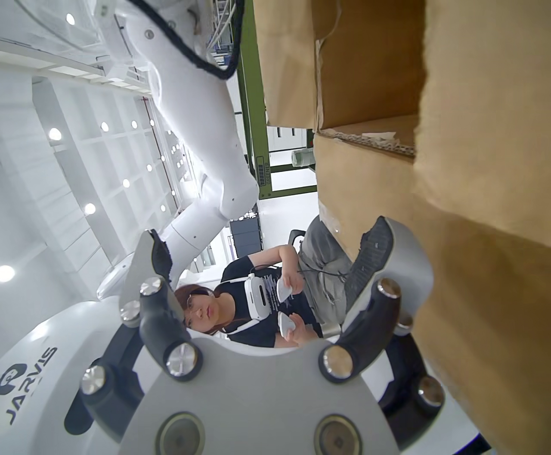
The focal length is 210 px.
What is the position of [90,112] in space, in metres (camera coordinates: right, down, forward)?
(-3.822, -2.372, 4.238)

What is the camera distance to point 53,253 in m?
3.487

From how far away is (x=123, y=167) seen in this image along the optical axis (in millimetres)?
5045

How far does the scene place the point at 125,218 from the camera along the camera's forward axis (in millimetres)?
4950

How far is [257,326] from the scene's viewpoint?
767 mm

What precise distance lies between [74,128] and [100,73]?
137.9cm

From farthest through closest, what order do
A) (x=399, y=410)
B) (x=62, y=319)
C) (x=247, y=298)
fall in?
(x=247, y=298), (x=62, y=319), (x=399, y=410)

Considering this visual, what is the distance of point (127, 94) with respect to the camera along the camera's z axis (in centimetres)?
545.4

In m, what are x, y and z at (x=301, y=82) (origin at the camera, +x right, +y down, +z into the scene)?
(0.043, -0.169, 0.244)

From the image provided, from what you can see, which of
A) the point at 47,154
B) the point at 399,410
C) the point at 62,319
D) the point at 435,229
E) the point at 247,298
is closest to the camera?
the point at 399,410

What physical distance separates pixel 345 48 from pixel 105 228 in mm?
5525

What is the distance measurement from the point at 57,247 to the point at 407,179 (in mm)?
5037

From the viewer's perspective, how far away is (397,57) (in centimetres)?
23.5

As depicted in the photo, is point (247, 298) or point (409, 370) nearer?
point (409, 370)

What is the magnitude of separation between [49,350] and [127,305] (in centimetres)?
22.5

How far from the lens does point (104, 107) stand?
4596 millimetres

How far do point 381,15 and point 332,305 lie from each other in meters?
0.781

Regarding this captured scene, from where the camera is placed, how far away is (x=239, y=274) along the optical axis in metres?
0.898

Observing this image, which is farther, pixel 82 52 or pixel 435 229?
pixel 82 52

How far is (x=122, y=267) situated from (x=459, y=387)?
1.580ft

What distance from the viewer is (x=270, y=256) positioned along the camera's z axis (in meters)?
0.903

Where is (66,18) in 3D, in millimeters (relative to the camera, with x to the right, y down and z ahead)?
(-3686, -3766, 3238)
